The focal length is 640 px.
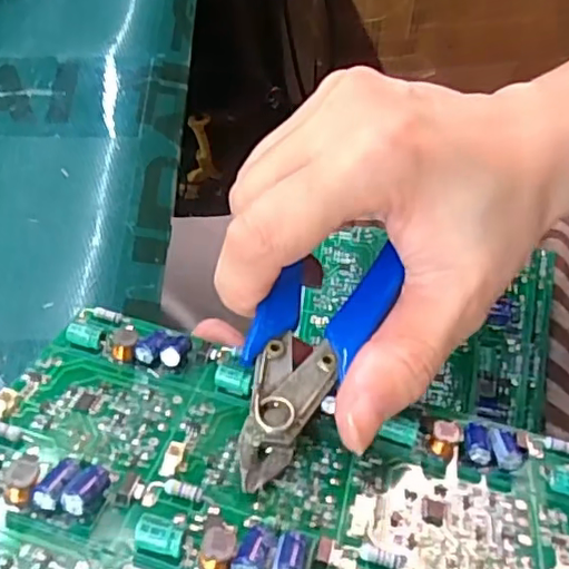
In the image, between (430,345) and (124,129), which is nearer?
(430,345)

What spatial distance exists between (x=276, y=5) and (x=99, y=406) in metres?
0.690

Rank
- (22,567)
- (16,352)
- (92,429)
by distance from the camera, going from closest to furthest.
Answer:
(22,567) < (92,429) < (16,352)

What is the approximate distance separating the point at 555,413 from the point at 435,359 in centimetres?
15.1

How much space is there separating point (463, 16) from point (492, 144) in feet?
1.580

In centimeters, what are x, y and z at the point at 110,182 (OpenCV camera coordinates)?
(-7.2, -4.3, 26.1)

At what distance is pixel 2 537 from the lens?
139 mm

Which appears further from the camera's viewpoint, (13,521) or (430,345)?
(430,345)

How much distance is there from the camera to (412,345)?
17.1 cm

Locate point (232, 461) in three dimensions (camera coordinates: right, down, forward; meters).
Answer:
(-0.013, 0.043, 0.165)

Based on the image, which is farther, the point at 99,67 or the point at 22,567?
the point at 99,67

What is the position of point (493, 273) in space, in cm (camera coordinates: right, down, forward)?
(6.0, -0.4, 18.8)

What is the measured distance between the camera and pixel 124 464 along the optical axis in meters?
0.159

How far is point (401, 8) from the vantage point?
1.947ft

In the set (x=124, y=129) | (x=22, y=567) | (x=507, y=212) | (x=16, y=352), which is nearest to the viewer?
(x=22, y=567)

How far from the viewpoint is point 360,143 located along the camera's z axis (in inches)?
6.83

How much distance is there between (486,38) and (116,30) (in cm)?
46.6

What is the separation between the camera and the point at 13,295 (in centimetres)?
24.3

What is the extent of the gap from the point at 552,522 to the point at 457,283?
63mm

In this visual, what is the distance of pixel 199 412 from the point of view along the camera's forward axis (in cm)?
17.7

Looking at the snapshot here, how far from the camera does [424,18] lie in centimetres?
60.5

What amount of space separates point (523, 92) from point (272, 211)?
11.8 centimetres

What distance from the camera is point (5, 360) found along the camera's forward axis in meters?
0.233
